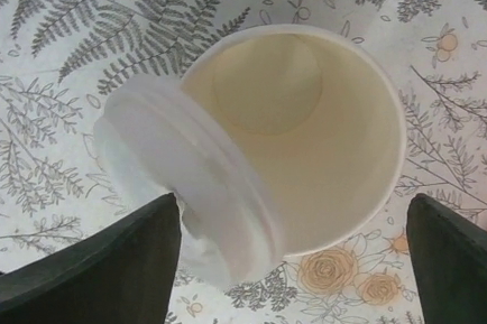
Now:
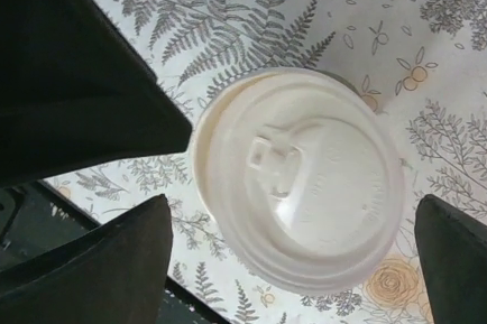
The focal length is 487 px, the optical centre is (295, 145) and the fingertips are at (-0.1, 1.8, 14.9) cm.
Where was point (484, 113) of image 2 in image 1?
[412, 88]
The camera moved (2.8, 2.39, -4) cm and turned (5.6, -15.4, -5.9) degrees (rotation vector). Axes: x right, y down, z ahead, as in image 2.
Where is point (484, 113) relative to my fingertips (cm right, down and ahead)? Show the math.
Same point in image 1: (412, 88)
Lens distortion: small
With the camera's turn undone = (412, 88) rotated by (-5.6, 15.4, 5.9) degrees = (566, 153)
Shift in x = 566 - 484 = 82 px
Pixels from centre = 566 - 295 = 271 px
Depth = (focal length * move right - pixels from centre * move ahead) / shift = (487 * 2.8 - 271 * (-4)) / 82 = (1363.6 - (-1084)) / 82 = 2447.6 / 82 = 29.8 cm
Right of the camera = (x - centre x) * depth / focal length = (484 - 295) * 29.8 / 487 = 11.6 cm
Down from the camera = (y - centre y) * depth / focal length = (113 - 145) * 29.8 / 487 = -2.0 cm
Offset = (right, down, depth) - fingertips = (11.6, -2.0, 29.8) - (-0.1, 1.8, 14.9) = (11.7, -3.8, 14.9) cm
Between the fingers? no
